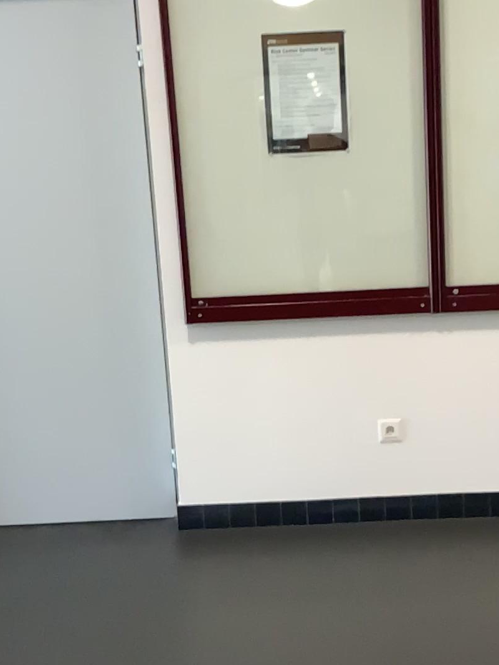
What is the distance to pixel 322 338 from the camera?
363 cm

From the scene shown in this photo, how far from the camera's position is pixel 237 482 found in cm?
377

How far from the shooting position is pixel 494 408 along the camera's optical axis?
3619 mm

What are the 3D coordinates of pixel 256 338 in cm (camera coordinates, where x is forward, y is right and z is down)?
(365, 3, 2)

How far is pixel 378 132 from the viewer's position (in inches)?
136

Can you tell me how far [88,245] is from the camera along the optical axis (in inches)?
148

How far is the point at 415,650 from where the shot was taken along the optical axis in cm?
276

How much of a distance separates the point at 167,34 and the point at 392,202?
963 millimetres

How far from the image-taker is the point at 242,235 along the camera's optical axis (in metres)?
3.57

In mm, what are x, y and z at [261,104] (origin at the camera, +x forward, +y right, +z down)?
(3472, 42, -790)

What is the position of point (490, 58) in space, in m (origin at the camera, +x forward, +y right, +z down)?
(3.36, 0.82, -0.94)

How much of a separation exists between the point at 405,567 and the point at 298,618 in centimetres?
49

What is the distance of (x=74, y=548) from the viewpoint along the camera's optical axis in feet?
12.1

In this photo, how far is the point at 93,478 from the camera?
3920 mm
